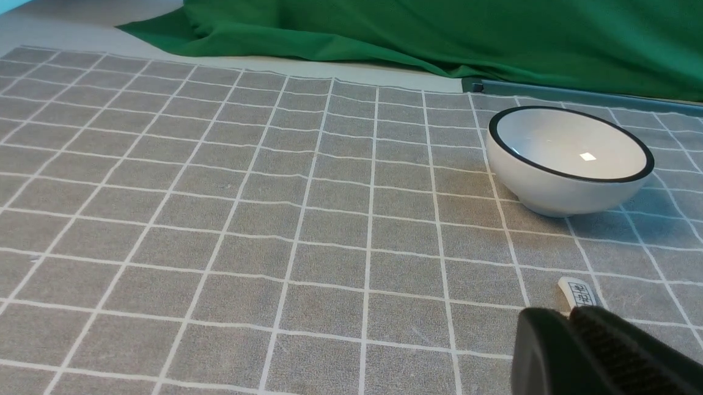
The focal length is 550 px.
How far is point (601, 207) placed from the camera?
371 millimetres

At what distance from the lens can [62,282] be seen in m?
0.31

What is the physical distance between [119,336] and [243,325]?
0.205ft

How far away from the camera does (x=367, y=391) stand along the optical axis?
0.27m

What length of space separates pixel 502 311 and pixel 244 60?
416 millimetres

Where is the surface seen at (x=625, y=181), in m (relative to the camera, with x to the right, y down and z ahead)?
(0.176, -0.010, 0.357)

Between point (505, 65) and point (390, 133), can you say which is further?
point (505, 65)

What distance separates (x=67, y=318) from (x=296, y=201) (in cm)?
16.5

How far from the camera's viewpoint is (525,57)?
61.4 centimetres

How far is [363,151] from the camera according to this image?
46.7cm

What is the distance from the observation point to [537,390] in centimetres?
10.1

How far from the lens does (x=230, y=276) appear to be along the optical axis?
327mm

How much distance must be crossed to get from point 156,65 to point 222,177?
0.23m

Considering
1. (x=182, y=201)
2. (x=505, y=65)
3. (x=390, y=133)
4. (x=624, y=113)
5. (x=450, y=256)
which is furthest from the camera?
(x=505, y=65)

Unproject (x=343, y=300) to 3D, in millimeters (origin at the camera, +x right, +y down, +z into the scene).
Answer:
(-5, 60, 319)

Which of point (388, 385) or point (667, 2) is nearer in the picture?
point (388, 385)

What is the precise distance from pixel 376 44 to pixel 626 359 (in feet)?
1.84

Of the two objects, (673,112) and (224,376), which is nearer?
(224,376)

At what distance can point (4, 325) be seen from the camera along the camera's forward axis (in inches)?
11.11

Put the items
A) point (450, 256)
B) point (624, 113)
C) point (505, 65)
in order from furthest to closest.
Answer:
point (505, 65), point (624, 113), point (450, 256)

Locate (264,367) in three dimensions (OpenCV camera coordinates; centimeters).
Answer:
(-4.4, 8.5, 27.5)

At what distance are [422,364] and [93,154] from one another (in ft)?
0.98

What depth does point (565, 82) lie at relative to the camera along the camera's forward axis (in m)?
0.61
